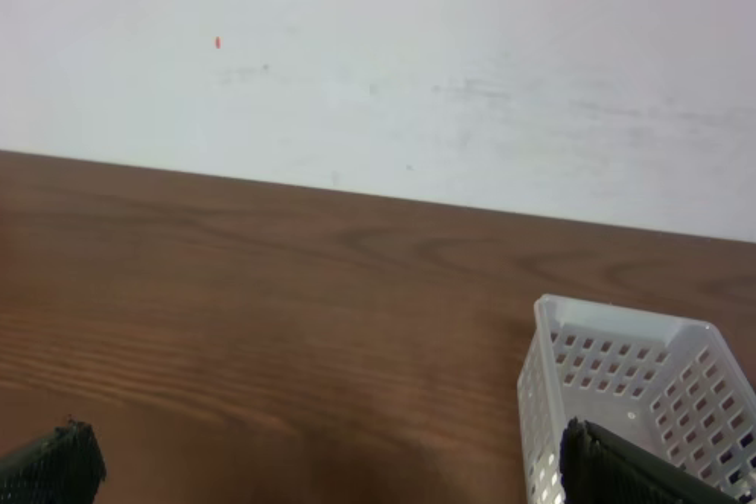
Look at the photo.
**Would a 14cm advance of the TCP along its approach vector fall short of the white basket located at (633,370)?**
yes

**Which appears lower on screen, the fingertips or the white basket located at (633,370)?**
the fingertips

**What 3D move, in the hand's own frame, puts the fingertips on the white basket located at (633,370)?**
24.1cm right, 16.3cm down, 24.1cm forward

